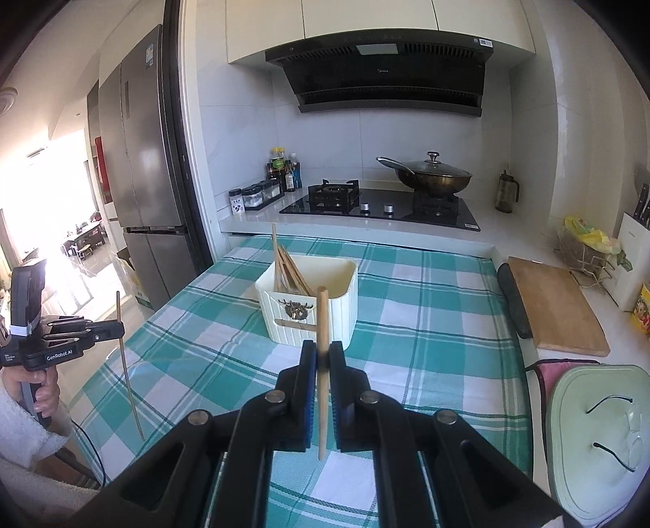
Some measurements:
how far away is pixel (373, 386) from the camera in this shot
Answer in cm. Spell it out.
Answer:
Thirty-seven centimetres
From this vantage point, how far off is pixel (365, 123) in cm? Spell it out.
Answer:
One hundred seven centimetres
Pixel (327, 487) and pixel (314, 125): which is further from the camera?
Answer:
Pixel (314, 125)
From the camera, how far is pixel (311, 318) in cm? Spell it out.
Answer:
Forty centimetres
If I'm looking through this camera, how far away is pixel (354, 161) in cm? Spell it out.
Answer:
One hundred twenty centimetres
